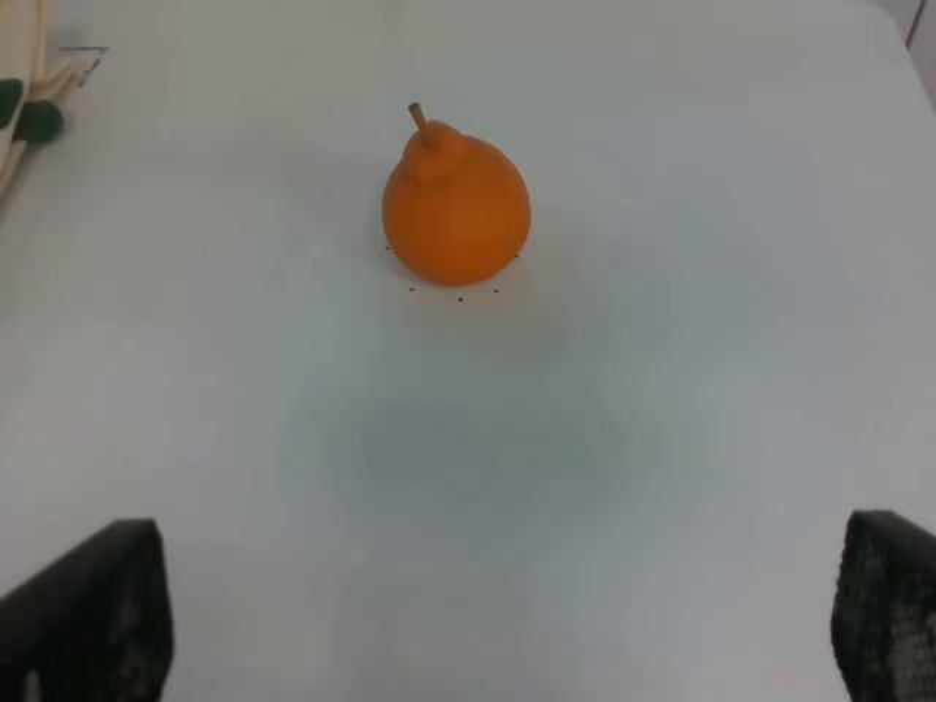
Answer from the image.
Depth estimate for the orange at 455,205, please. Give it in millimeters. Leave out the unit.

399

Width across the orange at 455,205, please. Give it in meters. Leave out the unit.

0.070

